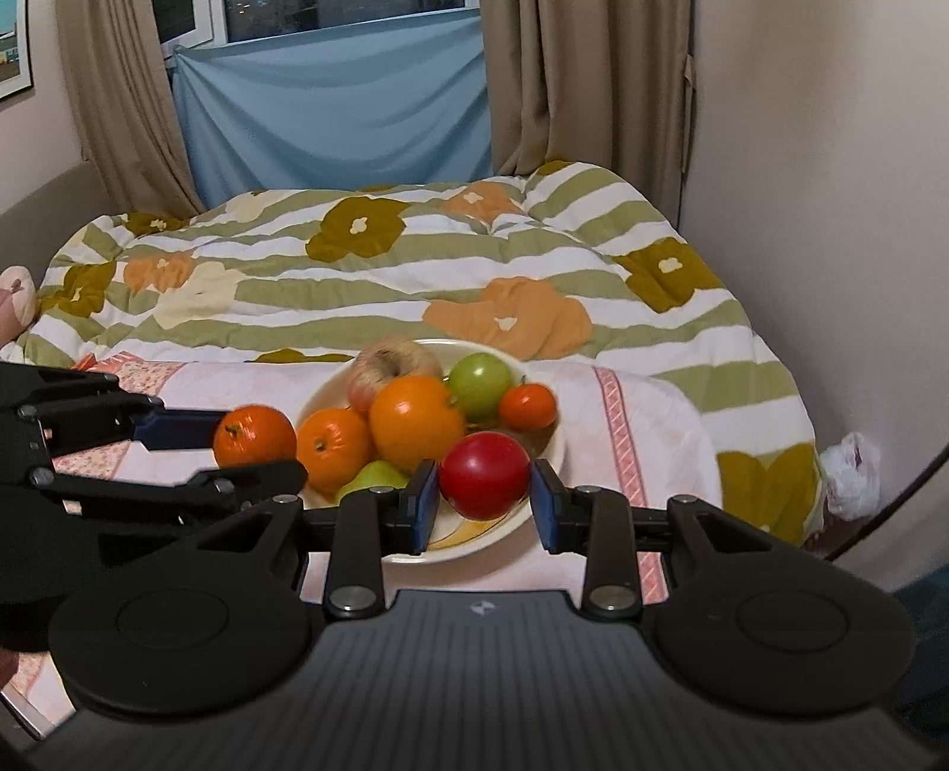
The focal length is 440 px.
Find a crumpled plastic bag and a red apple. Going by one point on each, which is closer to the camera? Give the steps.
Crumpled plastic bag: at (852, 470), depth ≈ 54.7 cm
Red apple: at (486, 475), depth ≈ 13.2 cm
Comparison: 13.2 < 54.7
Closer: red apple
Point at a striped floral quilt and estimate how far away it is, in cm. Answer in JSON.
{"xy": [416, 278], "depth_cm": 83.6}
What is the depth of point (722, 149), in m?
0.98
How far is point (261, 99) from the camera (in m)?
1.21
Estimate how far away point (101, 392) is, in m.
0.13
